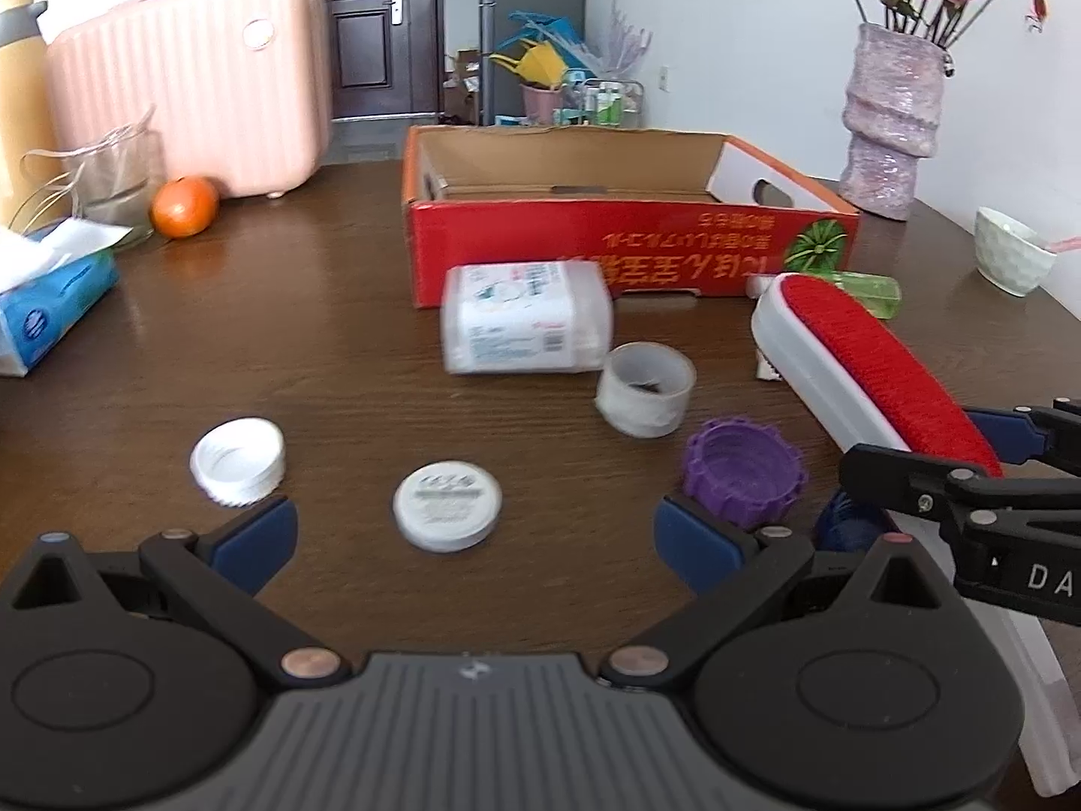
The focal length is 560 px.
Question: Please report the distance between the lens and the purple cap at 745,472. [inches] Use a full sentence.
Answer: The depth of the purple cap at 745,472 is 8.5 in.

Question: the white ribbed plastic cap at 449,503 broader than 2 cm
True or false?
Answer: true

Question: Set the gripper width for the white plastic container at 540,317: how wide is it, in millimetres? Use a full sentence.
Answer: The white plastic container at 540,317 has a width of 84 mm.

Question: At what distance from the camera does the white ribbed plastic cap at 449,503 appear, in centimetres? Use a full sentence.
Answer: The white ribbed plastic cap at 449,503 lies at roughly 21.4 cm from the camera.

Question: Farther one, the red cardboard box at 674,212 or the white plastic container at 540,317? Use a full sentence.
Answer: When the red cardboard box at 674,212 and the white plastic container at 540,317 are compared by camera distance, the farther is the red cardboard box.

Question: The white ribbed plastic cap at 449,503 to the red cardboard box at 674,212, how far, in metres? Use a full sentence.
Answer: The 3D distance between the white ribbed plastic cap at 449,503 and the red cardboard box at 674,212 comes to 0.224 m.

